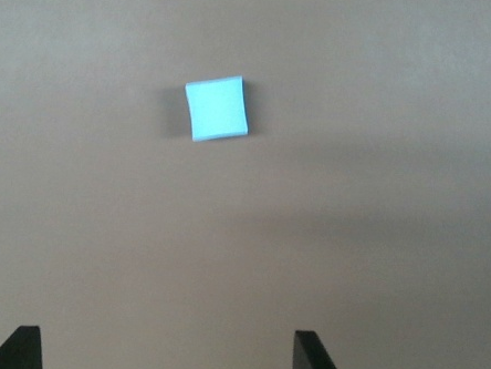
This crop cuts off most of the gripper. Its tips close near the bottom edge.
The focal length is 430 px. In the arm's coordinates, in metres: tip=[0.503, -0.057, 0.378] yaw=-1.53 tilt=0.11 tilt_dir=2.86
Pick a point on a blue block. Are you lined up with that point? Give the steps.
Blue block: at (216, 108)
Spot straight below the gripper: (197, 182)
Offset right in the image: about 0.024 m
Offset up in the image: about 0.091 m
Image right, in the arm's axes = (cos(yaw), sin(yaw)) = (cos(-1.53), sin(-1.53)) = (0.041, -0.999)
Image up, in the arm's axes = (-sin(yaw), cos(yaw)) = (0.999, 0.041)
Move = offset right * image right + offset up * image up = 0.024 * (0.041, -0.999) + 0.091 * (0.999, 0.041) = (0.092, -0.020) m
Target = tip + move = (0.503, -0.057) + (0.092, -0.020) = (0.595, -0.077) m
Length of the move = sqrt(0.092^2 + (-0.020)^2) = 0.094 m
Lined up (within 0.02 m)? 0.094 >= 0.02, so no
